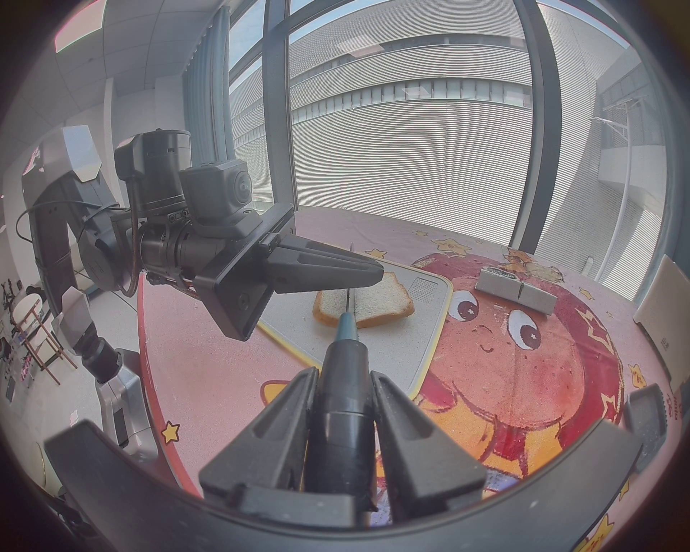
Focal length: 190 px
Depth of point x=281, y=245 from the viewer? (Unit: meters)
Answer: 0.121 meters
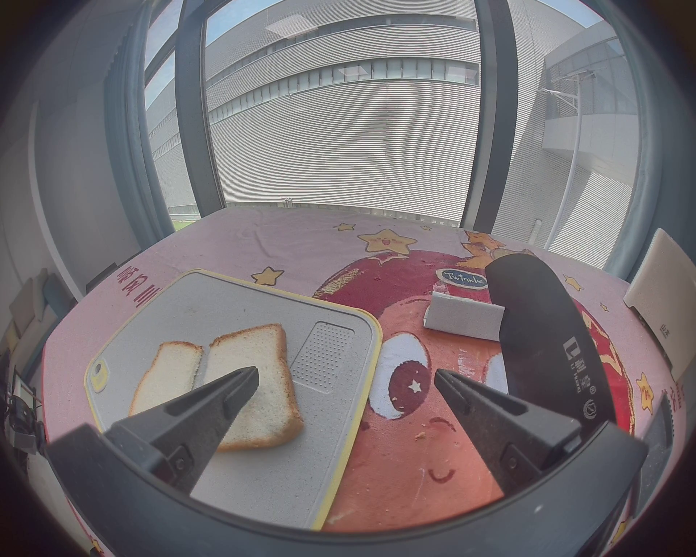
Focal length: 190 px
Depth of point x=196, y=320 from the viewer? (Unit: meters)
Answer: 0.140 meters
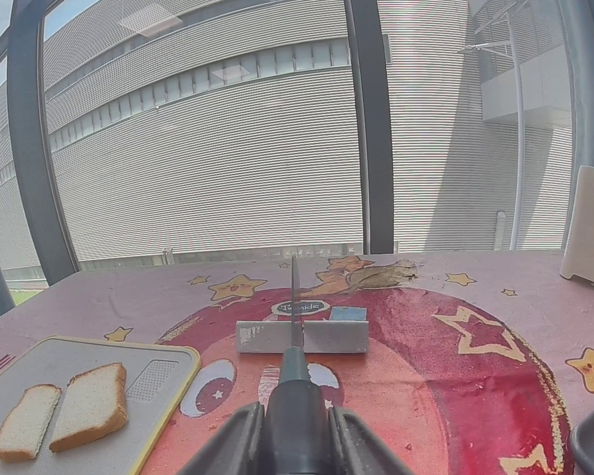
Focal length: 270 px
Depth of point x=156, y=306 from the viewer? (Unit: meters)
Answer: 0.329 meters
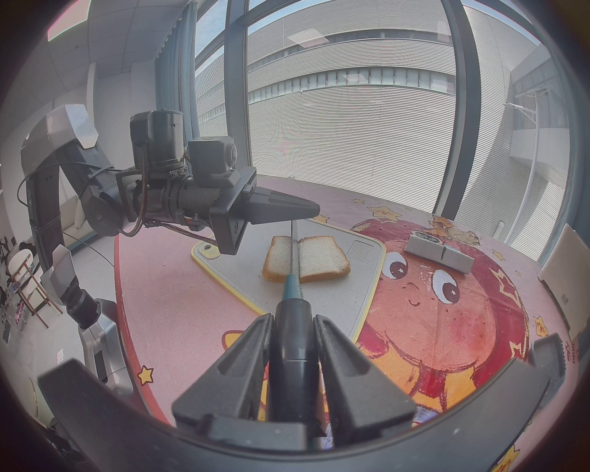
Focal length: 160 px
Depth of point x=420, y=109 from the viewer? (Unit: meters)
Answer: 0.479 meters
